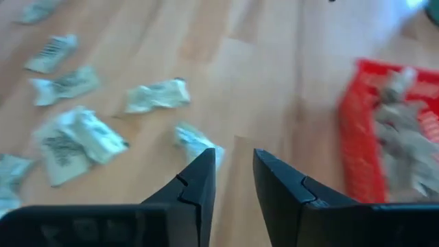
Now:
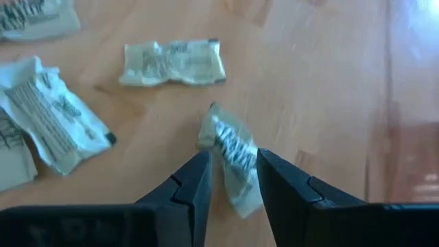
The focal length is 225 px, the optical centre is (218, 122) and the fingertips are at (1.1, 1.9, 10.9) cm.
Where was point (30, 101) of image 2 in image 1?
[81, 129]
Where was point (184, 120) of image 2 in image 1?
[165, 130]
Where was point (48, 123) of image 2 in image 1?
[92, 140]
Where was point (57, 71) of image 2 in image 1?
[92, 111]
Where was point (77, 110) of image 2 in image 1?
[106, 131]
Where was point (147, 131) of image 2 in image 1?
[144, 138]
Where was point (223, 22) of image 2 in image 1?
[184, 65]
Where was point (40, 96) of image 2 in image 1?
[86, 126]
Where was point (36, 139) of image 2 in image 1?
[88, 148]
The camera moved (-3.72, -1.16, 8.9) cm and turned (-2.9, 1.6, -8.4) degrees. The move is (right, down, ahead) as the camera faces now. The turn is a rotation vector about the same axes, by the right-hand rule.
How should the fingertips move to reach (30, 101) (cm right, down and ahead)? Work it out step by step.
Same point in image 1: (81, 129)
Lens distortion: small
Without the rotation = (81, 129) rotated by (2.9, -1.6, 8.4) degrees = (73, 97)
Disparity in x = 73 − 30 = 43 px
Pixels from centre = 73 − 218 = -145 px
Depth = (focal length × move right − pixels from centre × move ahead) ÷ disparity = (225 × (-3.72) − (-145) × 8.9) ÷ 43 = (-837 − (-1290.5)) ÷ 43 = 453.5 ÷ 43 = 10.5 cm
Right of the camera = (x − centre x) × depth ÷ focal length = (30 − 218) × 10.5 ÷ 225 = -8.8 cm
Down from the camera = (y − centre y) × depth ÷ focal length = (101 − 122) × 10.5 ÷ 225 = -1.0 cm
From the fingertips = (right, down, depth) − fingertips = (-8.8, -1.0, 10.5) − (1.1, 1.9, 10.9) = (-9.9, -2.9, -0.4) cm
Between the fingers? no
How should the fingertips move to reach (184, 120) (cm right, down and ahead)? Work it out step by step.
Same point in image 1: (165, 130)
Lens distortion: small
Without the rotation = (165, 130) rotated by (2.9, -1.6, 8.4) degrees = (159, 110)
Disparity in x = 159 − 184 = -25 px
Pixels from centre = 159 − 218 = -59 px
Depth = (focal length × move right − pixels from centre × move ahead) ÷ disparity = (225 × (-3.72) − (-59) × 8.9) ÷ (-25) = (-837 − (-525.1)) ÷ (-25) = -311.9 ÷ (-25) = 12.5 cm
Right of the camera = (x − centre x) × depth ÷ focal length = (184 − 218) × 12.5 ÷ 225 = -1.9 cm
Down from the camera = (y − centre y) × depth ÷ focal length = (120 − 122) × 12.5 ÷ 225 = -0.1 cm
From the fingertips = (right, down, depth) − fingertips = (-1.9, -0.1, 12.5) − (1.1, 1.9, 10.9) = (-3.0, -2.0, 1.6) cm
Between the fingers? no
